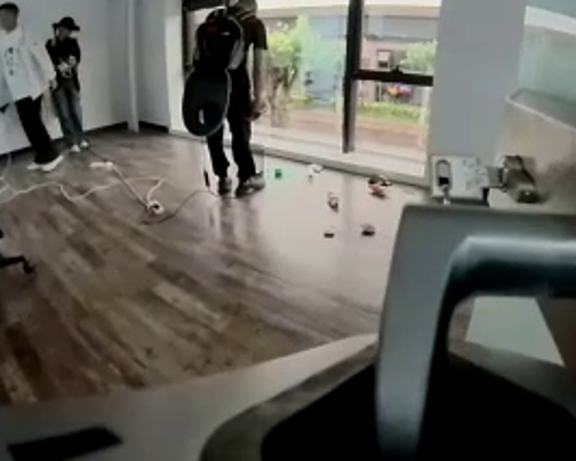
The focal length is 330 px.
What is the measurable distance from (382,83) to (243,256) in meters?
2.078

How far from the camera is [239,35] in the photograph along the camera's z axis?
197.1cm

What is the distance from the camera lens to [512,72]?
1827 mm

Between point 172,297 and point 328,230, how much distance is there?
1.025m

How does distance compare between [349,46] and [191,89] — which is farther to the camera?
[349,46]

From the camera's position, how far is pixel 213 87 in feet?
6.765

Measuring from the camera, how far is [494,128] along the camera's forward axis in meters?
2.122

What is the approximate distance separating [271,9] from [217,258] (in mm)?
2848

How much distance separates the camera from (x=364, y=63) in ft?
9.260

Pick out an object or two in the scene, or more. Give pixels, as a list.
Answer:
- metal lever handle [453, 278]

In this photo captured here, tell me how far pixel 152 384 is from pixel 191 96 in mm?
1642

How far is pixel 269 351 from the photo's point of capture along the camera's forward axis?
4.431 ft

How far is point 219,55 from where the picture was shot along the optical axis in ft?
6.593

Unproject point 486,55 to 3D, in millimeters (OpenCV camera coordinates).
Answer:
(1433, -1331, 1899)

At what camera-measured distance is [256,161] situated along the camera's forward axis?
2.866 m

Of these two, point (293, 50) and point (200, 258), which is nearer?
point (200, 258)

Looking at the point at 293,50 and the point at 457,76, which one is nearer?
the point at 457,76

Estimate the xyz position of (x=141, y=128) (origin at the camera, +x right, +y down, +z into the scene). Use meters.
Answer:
(-2.378, -1.516, 5.145)
